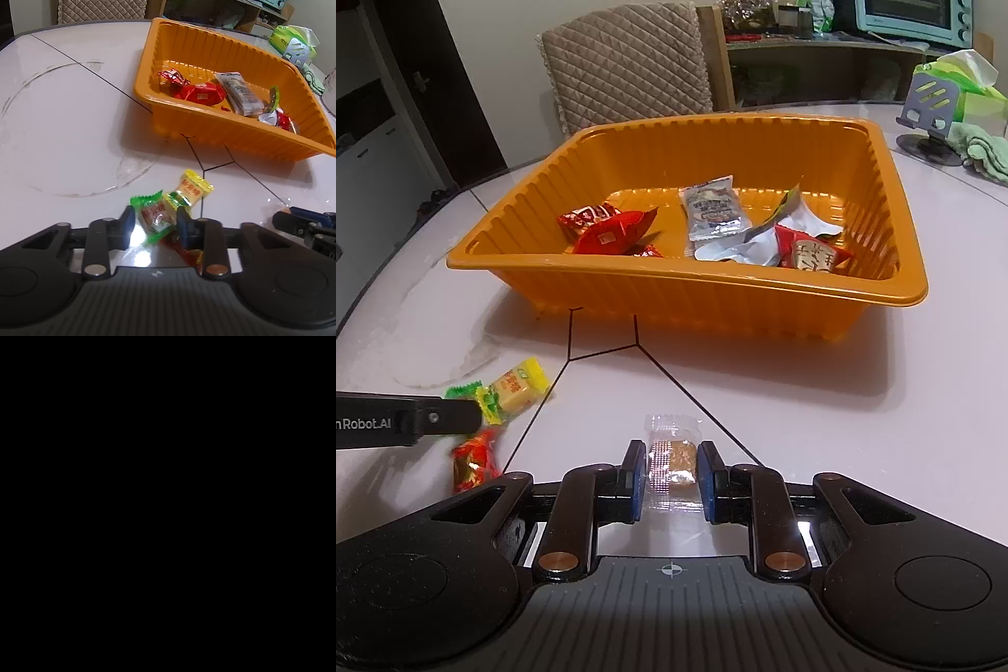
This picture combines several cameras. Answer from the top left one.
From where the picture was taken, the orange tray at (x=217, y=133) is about 0.221 metres away.
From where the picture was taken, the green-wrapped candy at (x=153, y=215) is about 0.170 metres away.
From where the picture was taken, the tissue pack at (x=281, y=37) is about 0.499 metres away.
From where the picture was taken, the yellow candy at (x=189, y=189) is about 0.189 metres away.
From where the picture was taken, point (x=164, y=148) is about 0.224 metres away.
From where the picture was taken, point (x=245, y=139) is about 0.223 metres away.
